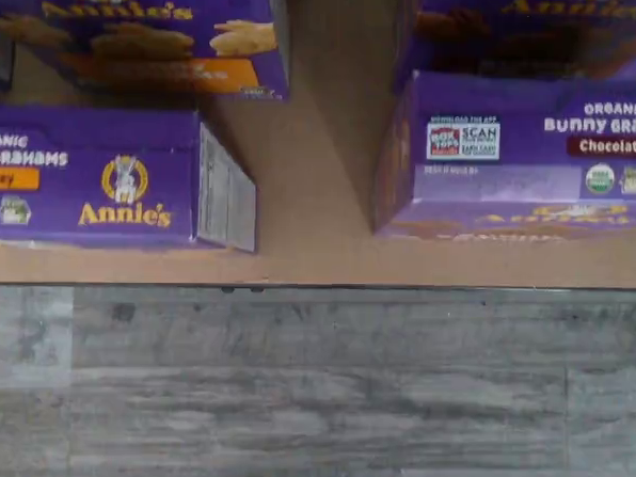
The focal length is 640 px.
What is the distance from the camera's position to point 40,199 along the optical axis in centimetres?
22.4

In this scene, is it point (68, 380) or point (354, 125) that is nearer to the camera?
point (354, 125)

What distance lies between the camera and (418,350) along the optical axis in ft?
1.592

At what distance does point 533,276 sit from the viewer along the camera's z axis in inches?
16.53

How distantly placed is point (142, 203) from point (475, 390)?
1.112 feet

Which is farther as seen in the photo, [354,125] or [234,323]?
[234,323]

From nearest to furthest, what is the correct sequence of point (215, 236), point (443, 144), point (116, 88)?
point (443, 144) < point (215, 236) < point (116, 88)

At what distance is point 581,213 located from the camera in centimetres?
25.4

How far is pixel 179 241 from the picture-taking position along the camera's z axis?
226 mm

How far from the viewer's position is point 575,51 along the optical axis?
1.095ft

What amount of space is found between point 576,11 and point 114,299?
1.207 feet

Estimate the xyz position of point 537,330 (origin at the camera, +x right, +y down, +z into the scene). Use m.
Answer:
(0.165, 0.069, 0.484)

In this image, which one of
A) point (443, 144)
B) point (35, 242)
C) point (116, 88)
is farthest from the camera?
point (116, 88)

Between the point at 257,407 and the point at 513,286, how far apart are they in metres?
0.208

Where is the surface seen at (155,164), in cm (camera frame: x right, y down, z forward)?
(-5.6, -2.5, 22.4)

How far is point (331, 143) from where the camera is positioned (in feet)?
1.401

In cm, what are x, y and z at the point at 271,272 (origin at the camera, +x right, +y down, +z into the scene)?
(-3.1, 2.3, 42.3)

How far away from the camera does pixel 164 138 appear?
224 millimetres

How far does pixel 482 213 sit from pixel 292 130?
0.651 feet

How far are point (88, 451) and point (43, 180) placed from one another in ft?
1.065

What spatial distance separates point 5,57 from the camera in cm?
42.2

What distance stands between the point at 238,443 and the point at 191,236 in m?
0.301
